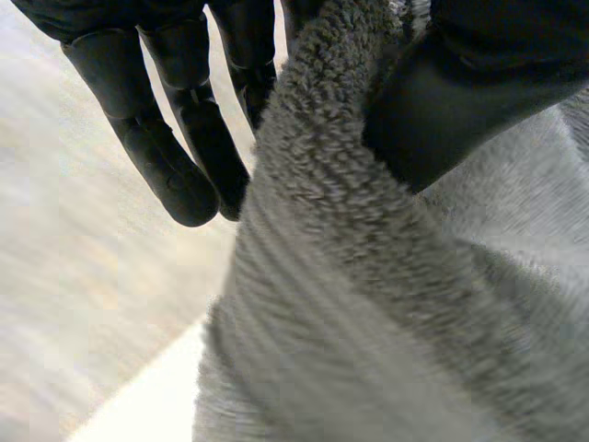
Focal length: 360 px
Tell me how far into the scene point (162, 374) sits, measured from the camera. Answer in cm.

55.2

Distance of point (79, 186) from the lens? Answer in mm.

534

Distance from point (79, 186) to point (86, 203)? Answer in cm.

2.6

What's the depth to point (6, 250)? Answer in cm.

50.8

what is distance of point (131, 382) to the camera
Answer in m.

0.592

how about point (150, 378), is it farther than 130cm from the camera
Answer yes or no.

No.

